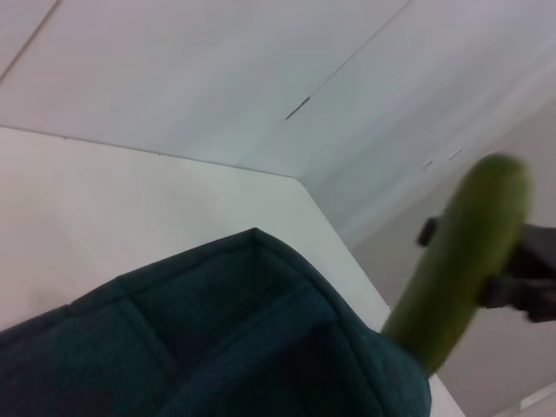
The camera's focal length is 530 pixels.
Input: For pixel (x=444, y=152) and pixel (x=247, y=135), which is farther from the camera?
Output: pixel (x=444, y=152)
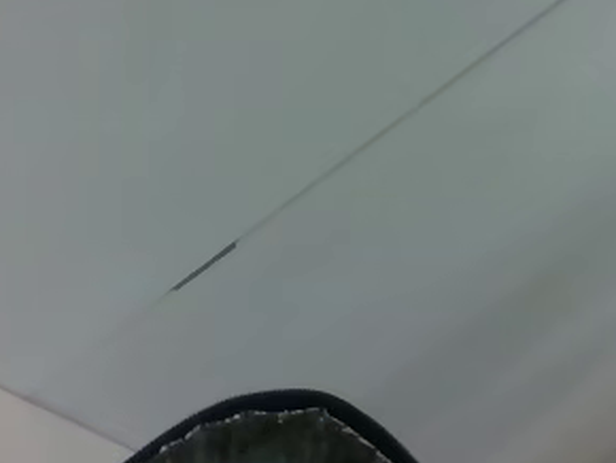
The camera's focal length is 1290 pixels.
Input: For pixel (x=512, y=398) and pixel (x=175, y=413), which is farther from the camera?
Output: pixel (x=512, y=398)
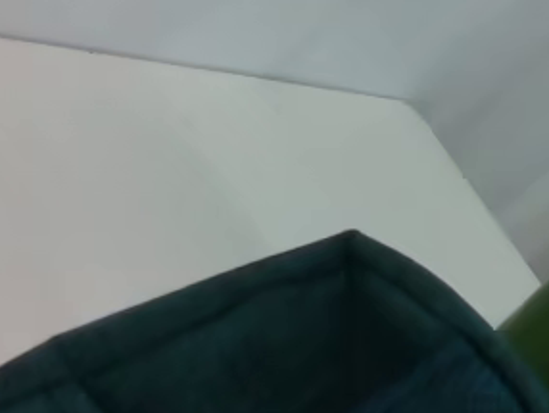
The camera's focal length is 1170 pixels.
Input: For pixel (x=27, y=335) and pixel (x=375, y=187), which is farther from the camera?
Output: pixel (x=375, y=187)
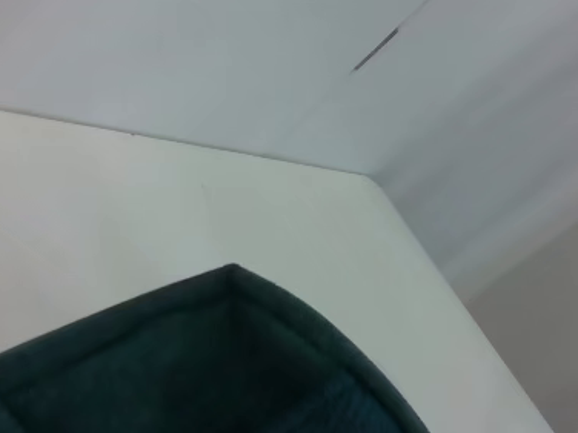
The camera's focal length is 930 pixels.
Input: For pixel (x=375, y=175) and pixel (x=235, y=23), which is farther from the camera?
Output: pixel (x=375, y=175)
